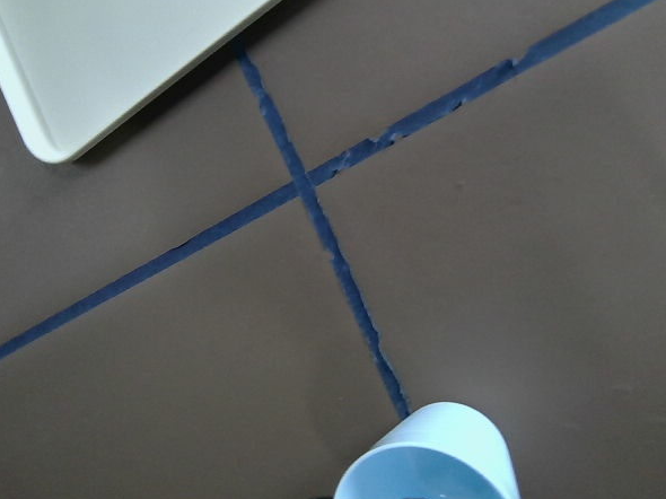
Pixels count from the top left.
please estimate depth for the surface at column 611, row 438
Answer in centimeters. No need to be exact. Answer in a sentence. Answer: Measured from the camera, the surface at column 611, row 438 is 26 centimeters away.
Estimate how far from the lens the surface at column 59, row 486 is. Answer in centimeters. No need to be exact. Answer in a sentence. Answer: Seen from the camera, the surface at column 59, row 486 lies at a depth of 39 centimeters.
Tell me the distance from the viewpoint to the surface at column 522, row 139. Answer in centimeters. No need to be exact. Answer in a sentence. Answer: From the viewpoint of this photo, the surface at column 522, row 139 is 26 centimeters away.
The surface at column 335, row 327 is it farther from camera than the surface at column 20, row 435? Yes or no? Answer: no
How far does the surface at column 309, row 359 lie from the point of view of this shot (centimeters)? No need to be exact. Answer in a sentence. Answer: The surface at column 309, row 359 lies at roughly 31 centimeters from the camera.
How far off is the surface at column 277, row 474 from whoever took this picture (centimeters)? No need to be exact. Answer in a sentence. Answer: The surface at column 277, row 474 lies at roughly 32 centimeters from the camera.
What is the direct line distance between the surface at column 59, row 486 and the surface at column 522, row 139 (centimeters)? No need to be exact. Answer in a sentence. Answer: The distance from the surface at column 59, row 486 to the surface at column 522, row 139 is 40 centimeters.
